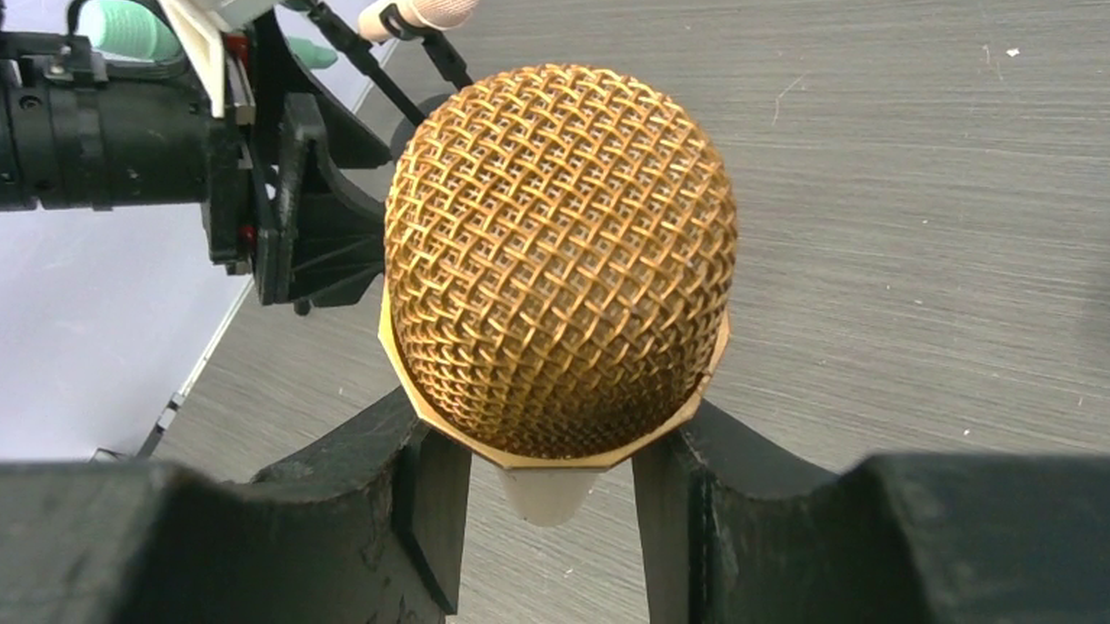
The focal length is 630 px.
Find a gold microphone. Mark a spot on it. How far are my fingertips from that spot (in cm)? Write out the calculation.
Where the fingertips would meet: pixel (554, 360), depth ≈ 14.9 cm
Gold microphone: pixel (563, 204), depth ≈ 7.6 cm
Forward = object depth - fingertip depth = 7.6 - 14.9 = -7.3 cm
Right of the fingertips ≈ 0.3 cm
Down from the fingertips ≈ -2.8 cm
Straight-line distance = √(forward² + right² + down²) = √((-7.3)² + 0.3² + (-2.8)²) = 7.8 cm
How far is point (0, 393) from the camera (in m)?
0.635
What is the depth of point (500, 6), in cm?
79.8
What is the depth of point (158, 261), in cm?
73.4
